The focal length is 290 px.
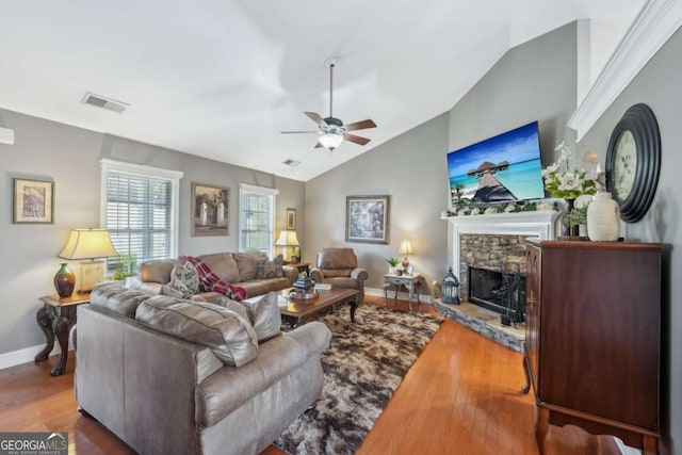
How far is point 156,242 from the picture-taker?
4242 millimetres

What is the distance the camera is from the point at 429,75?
3963mm

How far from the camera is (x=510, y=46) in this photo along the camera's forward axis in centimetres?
392

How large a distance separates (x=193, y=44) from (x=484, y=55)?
3.62 meters

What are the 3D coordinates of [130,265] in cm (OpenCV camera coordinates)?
(-282, 51, 388)

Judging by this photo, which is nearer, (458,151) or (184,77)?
(184,77)

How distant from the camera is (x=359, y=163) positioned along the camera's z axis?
6.28 metres

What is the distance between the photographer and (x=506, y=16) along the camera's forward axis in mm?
3215

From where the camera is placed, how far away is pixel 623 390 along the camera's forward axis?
59.7 inches

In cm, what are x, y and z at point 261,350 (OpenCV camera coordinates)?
(-47, 73, 172)

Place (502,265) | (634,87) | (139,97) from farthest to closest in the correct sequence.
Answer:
(502,265) → (139,97) → (634,87)

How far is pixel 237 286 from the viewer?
4219 mm

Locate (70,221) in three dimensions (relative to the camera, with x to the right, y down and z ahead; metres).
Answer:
(-3.06, -0.07, 3.28)

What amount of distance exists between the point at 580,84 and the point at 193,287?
5.07 meters

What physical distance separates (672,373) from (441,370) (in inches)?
70.8

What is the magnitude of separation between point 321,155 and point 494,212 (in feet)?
11.0

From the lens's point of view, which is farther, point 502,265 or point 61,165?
point 502,265

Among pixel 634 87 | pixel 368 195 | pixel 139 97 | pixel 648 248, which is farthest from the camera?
pixel 368 195

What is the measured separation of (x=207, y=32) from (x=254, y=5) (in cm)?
48

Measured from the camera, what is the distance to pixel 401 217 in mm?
5820

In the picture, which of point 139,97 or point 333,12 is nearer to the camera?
point 333,12

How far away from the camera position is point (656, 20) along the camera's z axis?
1.41 meters

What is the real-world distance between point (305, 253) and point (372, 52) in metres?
4.74
